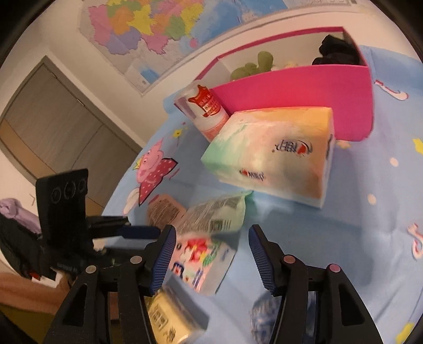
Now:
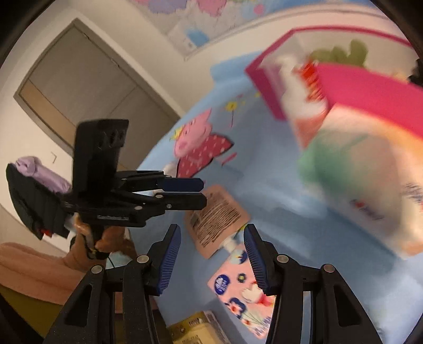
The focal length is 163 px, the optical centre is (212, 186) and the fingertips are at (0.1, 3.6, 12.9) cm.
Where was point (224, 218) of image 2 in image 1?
[170, 215]
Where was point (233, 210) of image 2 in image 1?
[175, 207]
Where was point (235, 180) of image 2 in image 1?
[178, 188]
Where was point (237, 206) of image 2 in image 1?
[177, 205]
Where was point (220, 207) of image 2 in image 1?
[166, 208]
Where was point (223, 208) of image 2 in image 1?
[168, 208]
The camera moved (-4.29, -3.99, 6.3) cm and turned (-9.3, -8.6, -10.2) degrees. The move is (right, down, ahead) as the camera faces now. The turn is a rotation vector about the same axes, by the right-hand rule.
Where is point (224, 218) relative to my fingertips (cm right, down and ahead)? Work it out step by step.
Same point in image 1: (170, 215)
Lens distortion: small
Corrected for the turn = (170, 215) rotated by (9.3, 8.6, 10.2) degrees = (194, 182)
Shift in y = 182 − 218 = -36 px
Pixels from centre = 182 − 186 = -4 px
Depth = (focal length × move down − pixels from centre × move ahead) / shift = (163 × (-3.99) − (-4) × 6.3) / (-36) = (-650.37 − (-25.2)) / (-36) = -625.17 / (-36) = 17.4 cm
Right of the camera = (x − centre x) × depth / focal length = (224 − 212) × 17.4 / 163 = 1.3 cm
Down from the camera = (y − centre y) × depth / focal length = (218 − 186) × 17.4 / 163 = 3.4 cm
Offset = (right, down, depth) − fingertips = (1.3, 3.4, 17.4) − (0.1, 3.6, 12.9) = (1.2, -0.2, 4.5) cm
Between the fingers? no
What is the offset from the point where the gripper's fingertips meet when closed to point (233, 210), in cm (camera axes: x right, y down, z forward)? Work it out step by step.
Same point in image 1: (175, 207)
Lens distortion: small
Corrected for the turn = (175, 207) rotated by (9.3, 8.6, 10.2) degrees = (199, 176)
Shift in x = 199 − 233 = -34 px
Pixels from centre = 199 − 212 = -13 px
Depth = (focal length × move right − pixels from centre × move ahead) / shift = (163 × (-4.29) − (-13) × 6.3) / (-34) = (-699.27 − (-81.9)) / (-34) = -617.37 / (-34) = 18.2 cm
Right of the camera = (x − centre x) × depth / focal length = (233 − 212) × 18.2 / 163 = 2.3 cm
Down from the camera = (y − centre y) × depth / focal length = (210 − 186) × 18.2 / 163 = 2.7 cm
Offset = (right, down, depth) − fingertips = (2.3, 2.7, 18.2) − (0.1, 3.6, 12.9) = (2.2, -0.9, 5.3) cm
Between the fingers? no
